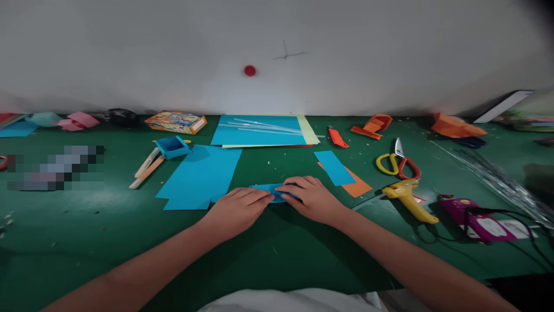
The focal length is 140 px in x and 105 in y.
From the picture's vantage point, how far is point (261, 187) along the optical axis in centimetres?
33.3

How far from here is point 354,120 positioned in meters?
0.581

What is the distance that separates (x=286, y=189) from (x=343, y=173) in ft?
0.614

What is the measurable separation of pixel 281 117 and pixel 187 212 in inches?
19.31

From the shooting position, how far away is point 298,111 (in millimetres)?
547

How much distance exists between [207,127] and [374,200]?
0.563m

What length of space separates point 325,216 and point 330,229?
0.059 meters

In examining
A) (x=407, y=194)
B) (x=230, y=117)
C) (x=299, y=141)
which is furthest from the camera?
(x=230, y=117)

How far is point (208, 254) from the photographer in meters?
0.233

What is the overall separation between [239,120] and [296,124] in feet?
0.698

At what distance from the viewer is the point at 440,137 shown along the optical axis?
52.1cm

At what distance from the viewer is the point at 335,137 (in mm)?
460

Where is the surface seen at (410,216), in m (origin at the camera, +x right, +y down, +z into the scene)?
(0.305, 0.172, 0.305)

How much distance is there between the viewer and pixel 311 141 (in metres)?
0.449

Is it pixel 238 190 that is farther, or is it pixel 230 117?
pixel 230 117

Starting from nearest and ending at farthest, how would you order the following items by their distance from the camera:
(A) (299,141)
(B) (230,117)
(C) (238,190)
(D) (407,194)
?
(C) (238,190) < (D) (407,194) < (A) (299,141) < (B) (230,117)

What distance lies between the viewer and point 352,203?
1.047ft

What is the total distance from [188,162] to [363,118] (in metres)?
0.708

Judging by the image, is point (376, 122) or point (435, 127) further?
point (435, 127)

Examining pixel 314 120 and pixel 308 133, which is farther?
pixel 314 120

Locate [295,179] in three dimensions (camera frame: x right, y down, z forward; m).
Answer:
(0.052, 0.064, 0.309)

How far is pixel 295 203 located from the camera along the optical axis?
0.280 m

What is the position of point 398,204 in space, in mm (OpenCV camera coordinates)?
(294, 143, 322)
